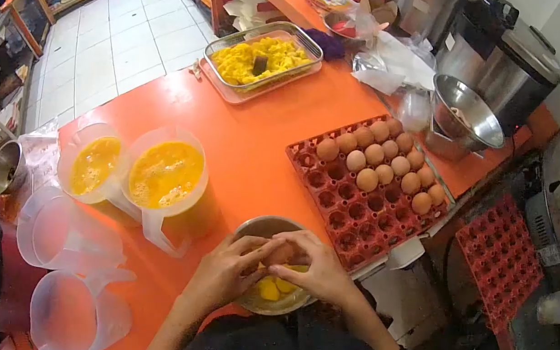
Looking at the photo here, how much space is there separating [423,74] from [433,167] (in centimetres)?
29.2

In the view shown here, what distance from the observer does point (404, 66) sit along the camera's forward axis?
29.09 inches

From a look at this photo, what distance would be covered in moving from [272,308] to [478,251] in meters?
0.518

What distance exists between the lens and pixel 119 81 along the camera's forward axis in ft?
6.065

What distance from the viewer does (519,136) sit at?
2.561 ft

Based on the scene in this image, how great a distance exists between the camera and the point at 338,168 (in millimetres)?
580

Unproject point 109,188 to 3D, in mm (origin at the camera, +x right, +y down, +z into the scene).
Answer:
(-247, 15, 352)

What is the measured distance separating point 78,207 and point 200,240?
243 mm

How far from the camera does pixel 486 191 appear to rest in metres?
0.658

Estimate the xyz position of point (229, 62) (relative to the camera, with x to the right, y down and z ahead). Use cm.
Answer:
(-13.1, -30.5, 70.1)

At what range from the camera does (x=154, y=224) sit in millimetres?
343

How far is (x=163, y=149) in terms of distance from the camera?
404mm

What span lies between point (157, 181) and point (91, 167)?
0.437ft

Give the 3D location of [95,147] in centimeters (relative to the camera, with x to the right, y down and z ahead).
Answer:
(-31.6, -5.5, 40.6)

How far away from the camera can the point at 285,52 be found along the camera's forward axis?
76.1 centimetres

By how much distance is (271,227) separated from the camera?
1.568 feet

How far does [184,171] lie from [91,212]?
191 mm
